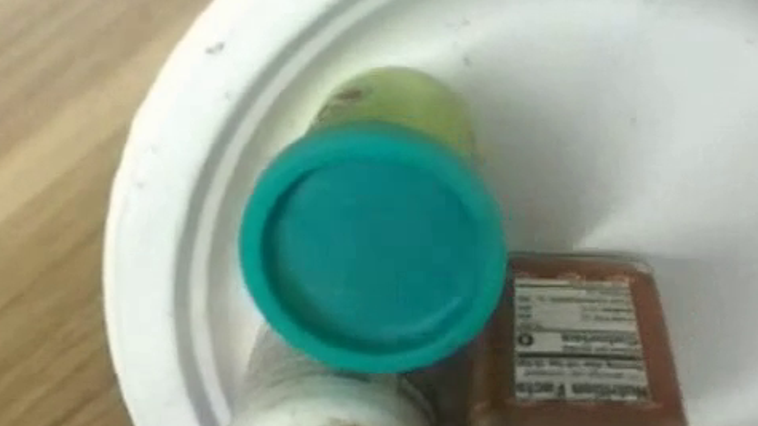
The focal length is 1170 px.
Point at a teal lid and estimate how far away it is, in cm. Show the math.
Pixel: (375, 251)
Endpoints: (240, 248), (505, 248)
Size in pixels = 505 − 240 = 265 px
True size ≈ 5.0 cm
Depth = focal length × true size ÷ size in pixels = 1170 × 5.0 ÷ 265 = 22.1 cm
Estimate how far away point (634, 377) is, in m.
0.233
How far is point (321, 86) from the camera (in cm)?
25.4
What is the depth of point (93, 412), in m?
0.306
